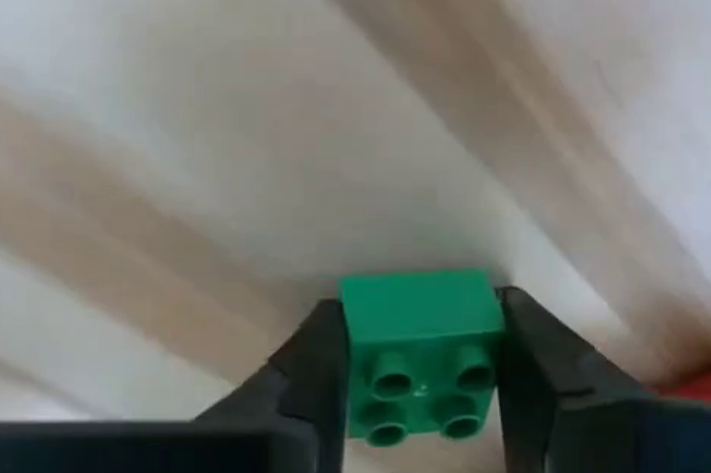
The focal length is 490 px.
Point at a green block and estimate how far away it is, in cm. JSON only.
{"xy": [425, 324], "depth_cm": 9.5}
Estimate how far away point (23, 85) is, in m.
0.085
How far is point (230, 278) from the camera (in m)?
0.111
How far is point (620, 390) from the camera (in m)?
0.065
